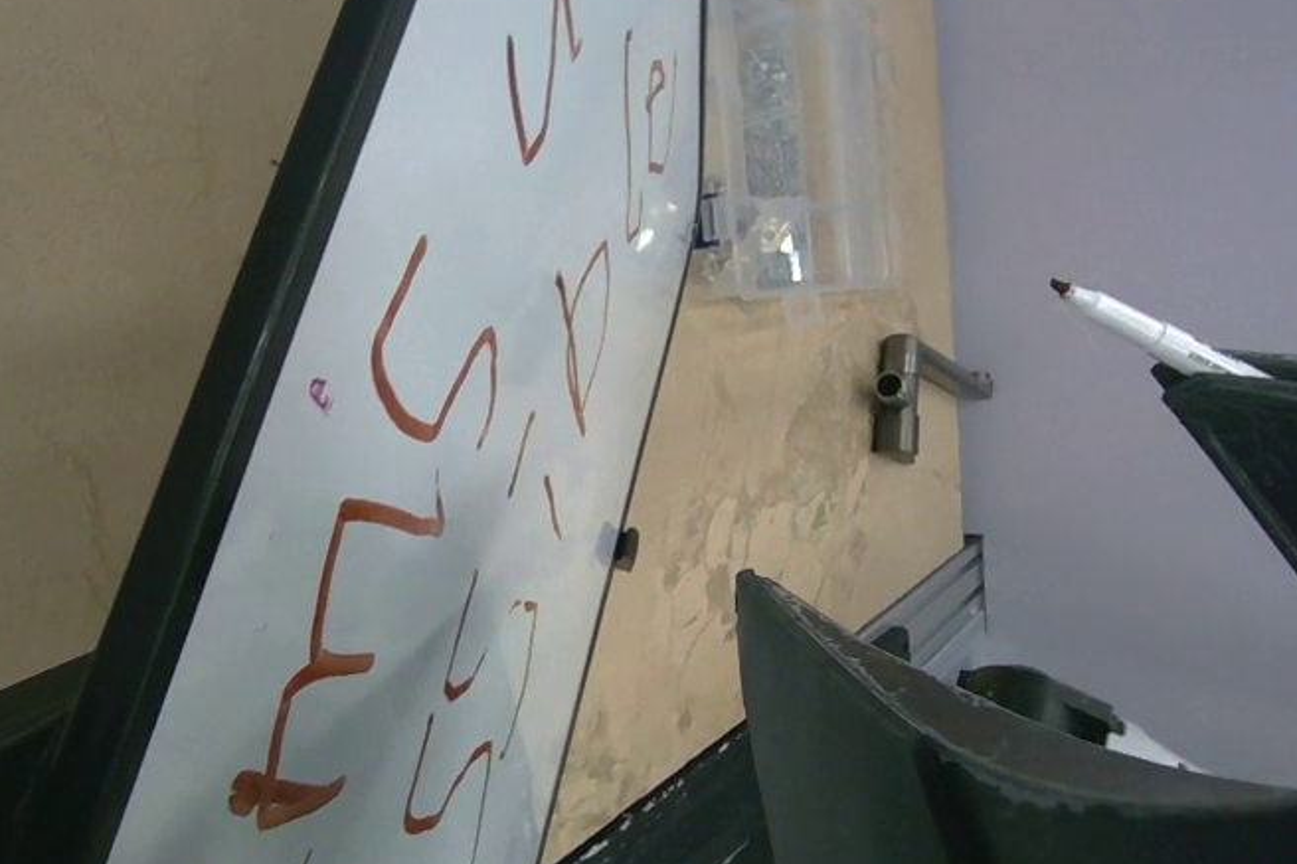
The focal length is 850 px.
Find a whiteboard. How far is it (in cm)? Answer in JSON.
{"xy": [412, 548], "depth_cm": 12.4}
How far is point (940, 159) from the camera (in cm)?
72.5
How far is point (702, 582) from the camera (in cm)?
46.6
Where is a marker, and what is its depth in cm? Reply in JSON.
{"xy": [1157, 337], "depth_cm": 23.8}
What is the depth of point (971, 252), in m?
0.74
